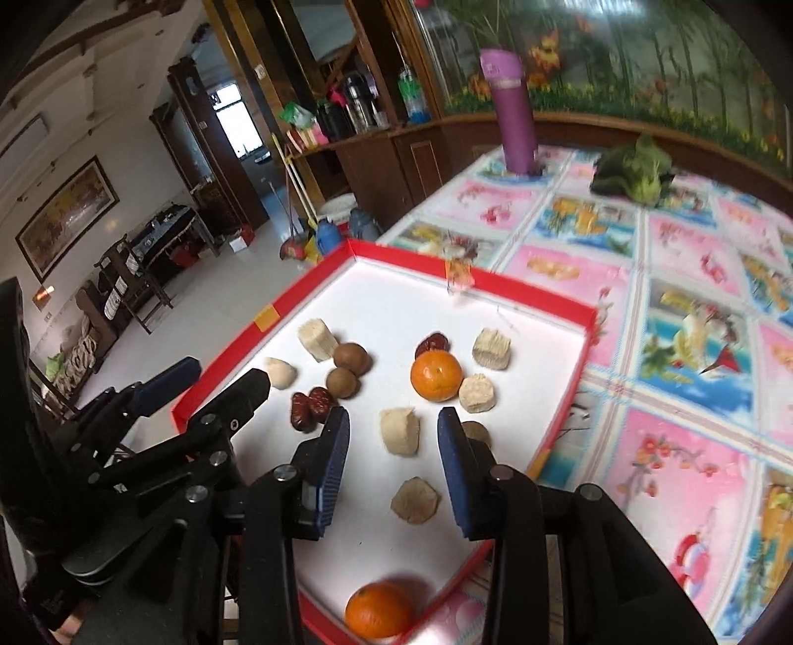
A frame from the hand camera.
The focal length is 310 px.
> The purple bottle stays where it is. Does the orange near (436, 372) need to move up or down in the image to get there?
Up.
> Tell me whether the orange near (436, 372) has to head closer to the camera or farther from the camera to reach the purple bottle.
Farther.
> Which way along the image's horizontal axis does the red-rimmed white tray near (384, 298) need to go to meet the purple bottle? Reply with left or right.
Right.
> Imagine the robot picked up the red-rimmed white tray near (384, 298) and placed it at the orange near (436, 372). Would it have moved the object closer to the camera or farther from the camera?
Closer.
> With respect to the purple bottle, does the red-rimmed white tray near (384, 298) appear down or up in the frame?
Down.
> If the gripper fingers can only open to 20 mm, is the orange near (436, 372) too wide to fit between them?
Yep.
